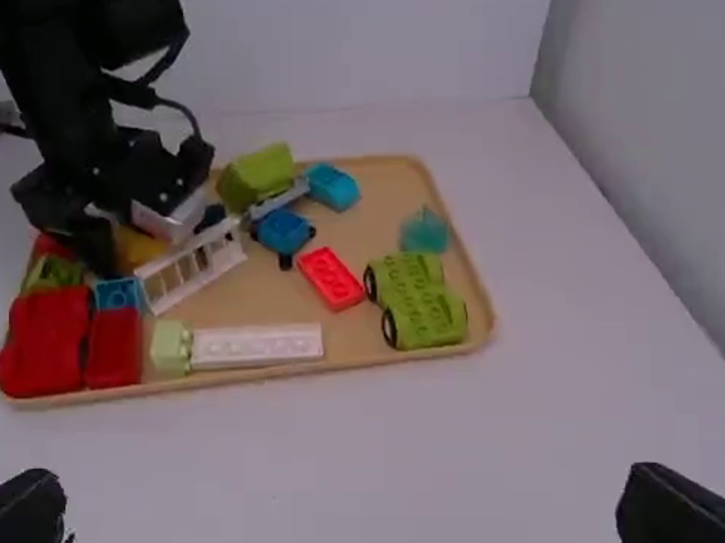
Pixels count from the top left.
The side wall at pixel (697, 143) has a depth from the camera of 50.1 cm.
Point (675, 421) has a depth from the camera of 41.2 cm.
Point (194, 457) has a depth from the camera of 37.8 cm.
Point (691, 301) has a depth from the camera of 51.7 cm.
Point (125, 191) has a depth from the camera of 40.9 cm.
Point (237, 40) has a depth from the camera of 65.3 cm.
